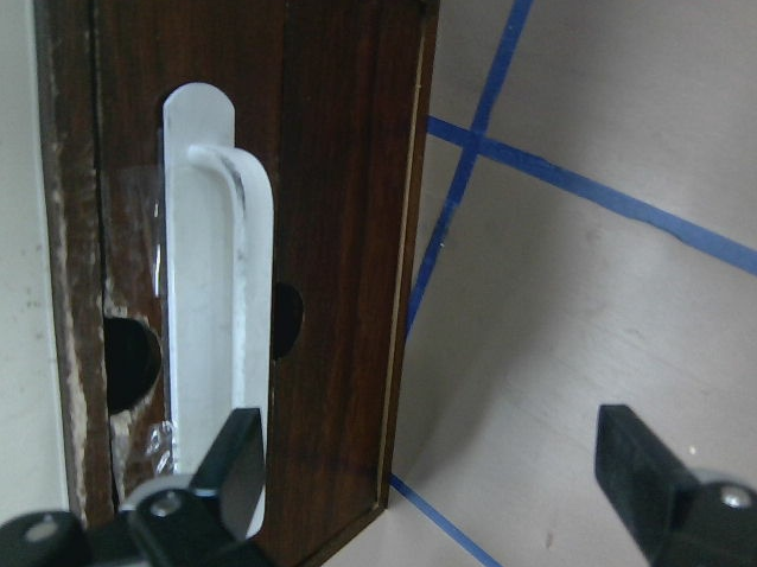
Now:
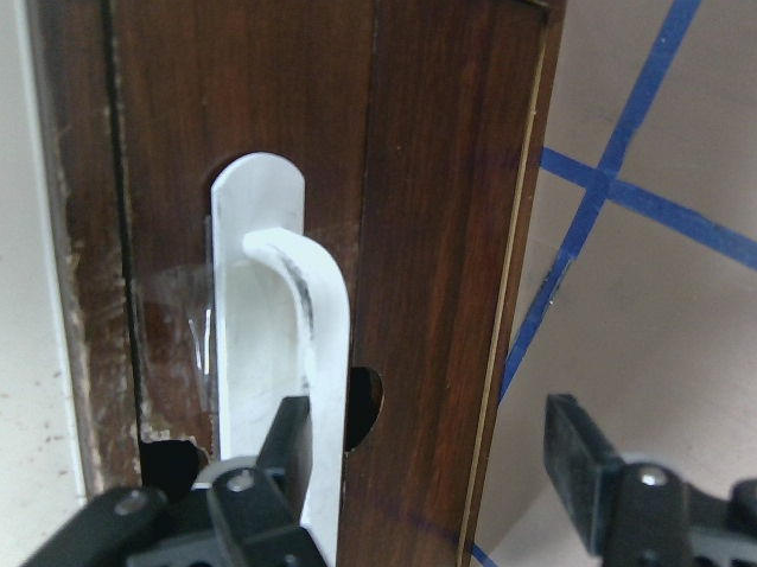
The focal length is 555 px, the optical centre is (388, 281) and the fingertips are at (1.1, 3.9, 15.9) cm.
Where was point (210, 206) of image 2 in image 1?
[162, 119]
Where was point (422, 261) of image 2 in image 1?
[332, 198]
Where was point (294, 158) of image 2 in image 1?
[227, 92]
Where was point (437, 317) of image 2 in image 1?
[347, 250]
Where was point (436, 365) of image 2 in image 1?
[348, 295]
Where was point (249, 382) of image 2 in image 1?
[192, 274]
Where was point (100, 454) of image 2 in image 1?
[72, 317]
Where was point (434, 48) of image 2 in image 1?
[335, 21]
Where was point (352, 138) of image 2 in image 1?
[272, 84]
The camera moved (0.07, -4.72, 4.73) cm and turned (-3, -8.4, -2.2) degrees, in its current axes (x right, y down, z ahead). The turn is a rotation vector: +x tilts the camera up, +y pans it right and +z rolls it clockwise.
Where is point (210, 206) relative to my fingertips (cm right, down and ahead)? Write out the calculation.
Same point in image 1: (162, 119)
Lens distortion: small
Without the rotation = (162, 119) rotated by (3, 8.4, 2.2) degrees = (256, 88)
Parallax in y = 88 - 206 = -118 px
Pixels from centre = 88 - 281 = -193 px
Depth = (focal length * move down - pixels from centre * move ahead) / parallax = (555 * (-4.72) - (-193) * 4.73) / (-118) = (-2619.6 - (-912.89)) / (-118) = -1706.71 / (-118) = 14.5 cm
Right of the camera = (x - centre x) * depth / focal length = (210 - 388) * 14.5 / 555 = -4.7 cm
Down from the camera = (y - centre y) * depth / focal length = (206 - 281) * 14.5 / 555 = -2.0 cm
Offset = (right, down, depth) - fingertips = (-4.7, -2.0, 14.5) - (1.1, 3.9, 15.9) = (-5.8, -5.9, -1.4) cm
Between the fingers? no
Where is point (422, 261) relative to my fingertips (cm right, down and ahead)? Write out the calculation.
Same point in image 1: (332, 198)
Lens distortion: small
Without the rotation = (332, 198) rotated by (3, 8.4, 2.2) degrees = (417, 168)
Parallax in y = 168 - 261 = -93 px
Pixels from centre = 168 - 281 = -113 px
Depth = (focal length * move down - pixels from centre * move ahead) / parallax = (555 * (-4.72) - (-113) * 4.73) / (-93) = (-2619.6 - (-534.49)) / (-93) = -2085.11 / (-93) = 22.4 cm
Right of the camera = (x - centre x) * depth / focal length = (422 - 388) * 22.4 / 555 = 1.4 cm
Down from the camera = (y - centre y) * depth / focal length = (261 - 281) * 22.4 / 555 = -0.8 cm
Offset = (right, down, depth) - fingertips = (1.4, -0.8, 22.4) - (1.1, 3.9, 15.9) = (0.3, -4.7, 6.5) cm
Between the fingers? no
